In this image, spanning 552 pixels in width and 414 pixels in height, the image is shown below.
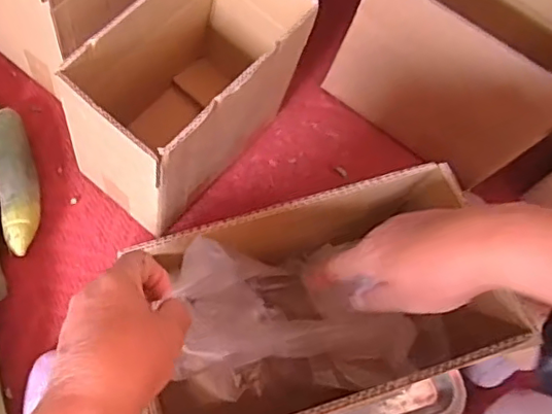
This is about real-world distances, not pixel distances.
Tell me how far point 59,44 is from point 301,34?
28.3 cm

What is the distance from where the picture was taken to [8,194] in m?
0.727

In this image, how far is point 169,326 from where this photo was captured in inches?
12.73

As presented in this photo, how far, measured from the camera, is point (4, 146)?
74.5 centimetres

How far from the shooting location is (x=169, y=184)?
0.635 meters

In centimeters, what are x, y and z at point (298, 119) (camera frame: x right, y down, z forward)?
(2.6, -13.2, 90.3)

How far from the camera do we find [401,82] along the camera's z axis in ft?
2.637

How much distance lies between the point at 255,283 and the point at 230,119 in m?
0.213

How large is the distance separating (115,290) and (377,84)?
59.4cm

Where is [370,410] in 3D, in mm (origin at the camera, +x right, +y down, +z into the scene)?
(93, 214, 673)

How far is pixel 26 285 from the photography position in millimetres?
729

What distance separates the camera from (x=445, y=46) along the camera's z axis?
70.9 cm

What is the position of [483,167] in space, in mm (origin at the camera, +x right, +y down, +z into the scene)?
(268, -56, 856)

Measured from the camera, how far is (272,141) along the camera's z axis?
0.871 meters

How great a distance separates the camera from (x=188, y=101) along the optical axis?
0.860 meters
